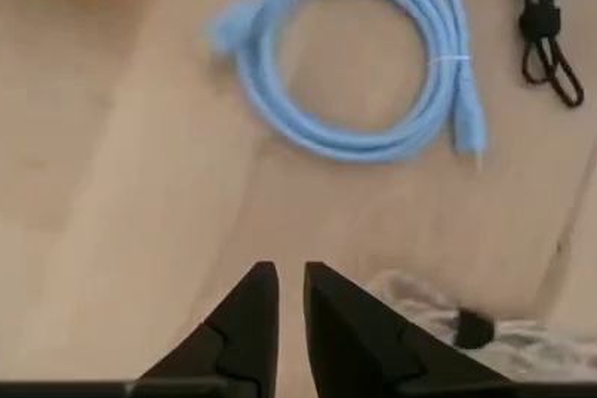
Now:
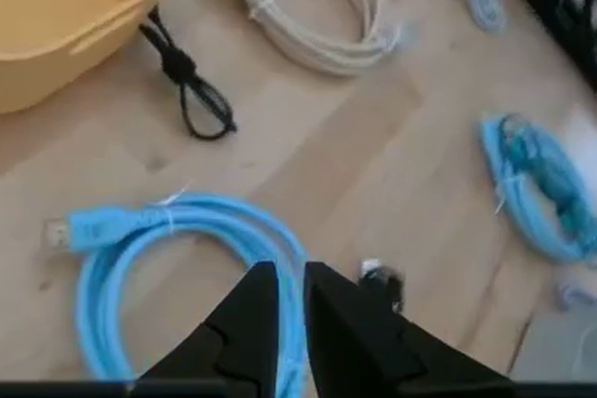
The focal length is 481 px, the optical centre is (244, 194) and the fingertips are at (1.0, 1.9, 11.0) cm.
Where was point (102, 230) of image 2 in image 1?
[232, 27]
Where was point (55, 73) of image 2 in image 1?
out of view
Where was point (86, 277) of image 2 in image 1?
[244, 71]
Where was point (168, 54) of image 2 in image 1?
out of view
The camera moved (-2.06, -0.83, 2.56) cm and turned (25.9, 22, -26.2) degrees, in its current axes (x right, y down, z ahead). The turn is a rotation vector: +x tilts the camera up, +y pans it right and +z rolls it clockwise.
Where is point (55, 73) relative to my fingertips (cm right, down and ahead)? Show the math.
Same point in image 1: out of view, so can't triangulate
Estimated depth ≈ 23.0 cm
Right of the camera = (x − centre x) × depth ÷ focal length = (55 − 244) × 23.0 ÷ 481 = -9.0 cm
Down from the camera = (y − centre y) × depth ÷ focal length = (73 − 194) × 23.0 ÷ 481 = -5.8 cm
Offset = (right, down, depth) − fingertips = (-9.0, -5.8, 23.0) − (1.0, 1.9, 11.0) = (-10.0, -7.7, 12.0) cm
If I closed now, would that point be between the fingertips? no
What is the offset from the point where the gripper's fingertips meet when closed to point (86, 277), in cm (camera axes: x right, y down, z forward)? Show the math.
Same point in image 1: (244, 71)
Lens distortion: small
Without the rotation = (244, 71) rotated by (-25.9, -22, 26.2) degrees = (62, 255)
Shift in x = 62 − 86 = -24 px
Pixels from centre = 62 − 244 = -182 px
Depth = (focal length × move right − pixels from centre × move ahead) ÷ shift = (481 × (-2.06) − (-182) × 2.56) ÷ (-24) = (-990.86 − (-465.92)) ÷ (-24) = -524.94 ÷ (-24) = 21.9 cm
Right of the camera = (x − centre x) × depth ÷ focal length = (86 − 244) × 21.9 ÷ 481 = -7.2 cm
Down from the camera = (y − centre y) × depth ÷ focal length = (277 − 194) × 21.9 ÷ 481 = 3.8 cm
Offset = (right, down, depth) − fingertips = (-7.2, 3.8, 21.9) − (1.0, 1.9, 11.0) = (-8.2, 1.9, 10.9) cm
If I closed now, would that point be between the fingertips? no
